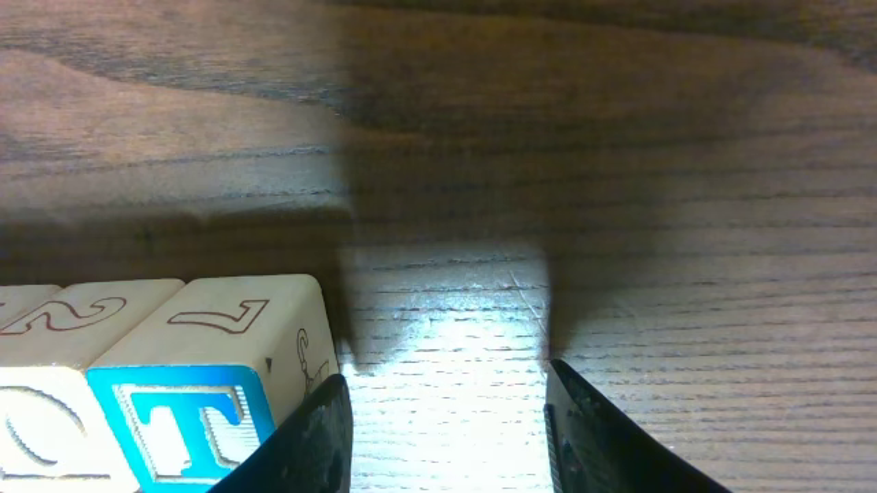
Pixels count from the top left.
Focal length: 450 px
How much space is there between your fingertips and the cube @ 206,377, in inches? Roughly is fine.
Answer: Roughly 2 inches
